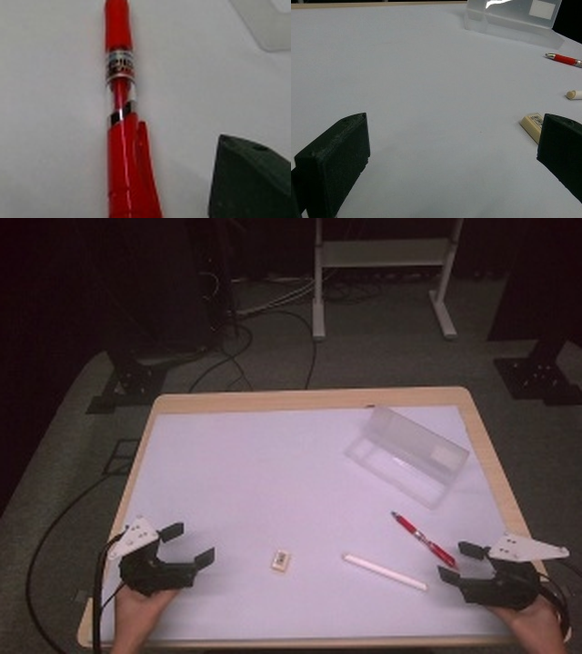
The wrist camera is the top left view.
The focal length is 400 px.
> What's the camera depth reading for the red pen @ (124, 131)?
136 mm.
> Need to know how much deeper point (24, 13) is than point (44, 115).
44 mm.
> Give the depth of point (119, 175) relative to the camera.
125 mm.
